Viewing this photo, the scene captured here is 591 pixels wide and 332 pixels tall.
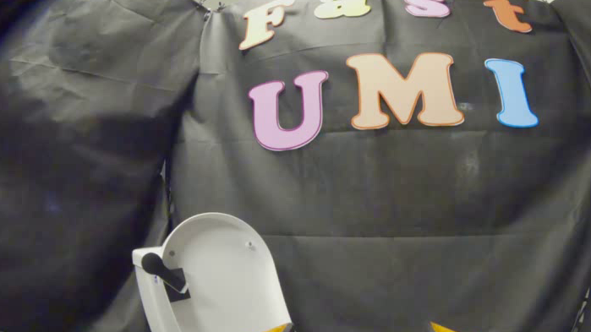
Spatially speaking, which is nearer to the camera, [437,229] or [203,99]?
[437,229]

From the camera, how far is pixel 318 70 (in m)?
0.911

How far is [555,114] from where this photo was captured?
60.7 cm

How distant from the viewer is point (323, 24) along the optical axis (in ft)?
3.070

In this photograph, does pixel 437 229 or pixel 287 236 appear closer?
pixel 437 229

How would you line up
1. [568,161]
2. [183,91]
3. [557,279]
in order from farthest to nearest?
[183,91], [568,161], [557,279]

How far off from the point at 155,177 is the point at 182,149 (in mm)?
174

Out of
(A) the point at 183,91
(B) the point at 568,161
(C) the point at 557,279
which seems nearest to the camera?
(C) the point at 557,279

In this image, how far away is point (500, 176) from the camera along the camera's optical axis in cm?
65.8

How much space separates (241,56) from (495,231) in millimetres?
1213

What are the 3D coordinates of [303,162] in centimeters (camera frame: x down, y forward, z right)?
(-1.3, 92.0, 2.4)

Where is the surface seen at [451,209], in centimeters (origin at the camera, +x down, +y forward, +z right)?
(13.5, 70.8, 45.4)

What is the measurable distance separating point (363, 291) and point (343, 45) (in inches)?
37.39

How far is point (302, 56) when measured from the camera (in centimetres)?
94.1

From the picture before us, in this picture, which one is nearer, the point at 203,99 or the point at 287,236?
the point at 287,236

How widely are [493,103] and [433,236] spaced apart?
1.726 ft

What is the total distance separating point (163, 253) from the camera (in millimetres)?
489

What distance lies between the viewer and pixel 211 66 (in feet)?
3.722

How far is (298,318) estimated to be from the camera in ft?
2.673

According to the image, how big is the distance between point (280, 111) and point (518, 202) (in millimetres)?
857

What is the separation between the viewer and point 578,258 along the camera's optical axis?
49.0 cm

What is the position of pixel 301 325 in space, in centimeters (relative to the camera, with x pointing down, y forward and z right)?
(61.7, 80.4, -1.0)

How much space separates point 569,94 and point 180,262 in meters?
1.303
